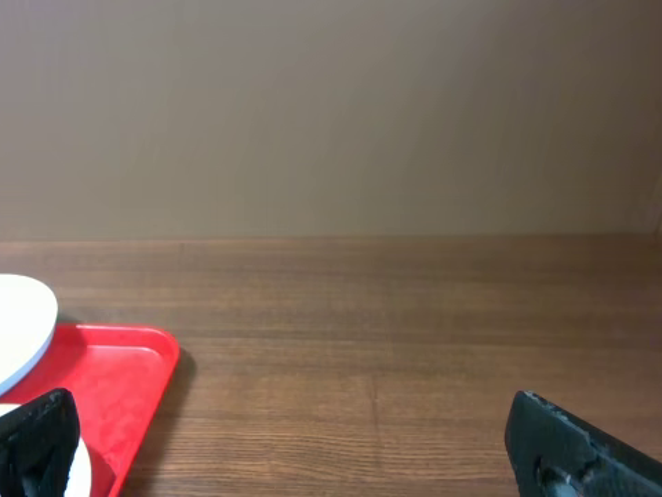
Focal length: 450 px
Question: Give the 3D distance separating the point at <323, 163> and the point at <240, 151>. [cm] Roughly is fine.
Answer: 11 centimetres.

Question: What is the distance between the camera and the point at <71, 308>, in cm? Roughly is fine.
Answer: 45 centimetres.

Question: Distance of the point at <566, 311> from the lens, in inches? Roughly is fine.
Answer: 19 inches.

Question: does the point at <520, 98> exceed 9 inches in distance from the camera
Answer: Yep.

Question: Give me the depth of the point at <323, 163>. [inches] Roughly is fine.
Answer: 23 inches.

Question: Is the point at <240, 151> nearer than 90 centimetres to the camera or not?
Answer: Yep.

